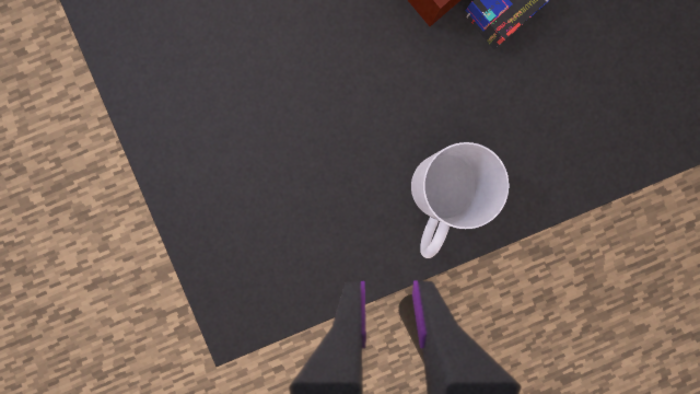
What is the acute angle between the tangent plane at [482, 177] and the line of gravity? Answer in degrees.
3°

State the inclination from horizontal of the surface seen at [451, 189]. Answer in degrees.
0°

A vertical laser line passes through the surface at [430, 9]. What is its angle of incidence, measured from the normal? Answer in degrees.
90°

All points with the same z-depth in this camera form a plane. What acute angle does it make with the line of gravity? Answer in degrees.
88°

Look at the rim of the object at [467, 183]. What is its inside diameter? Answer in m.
0.07 meters

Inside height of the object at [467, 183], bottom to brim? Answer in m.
0.07 meters

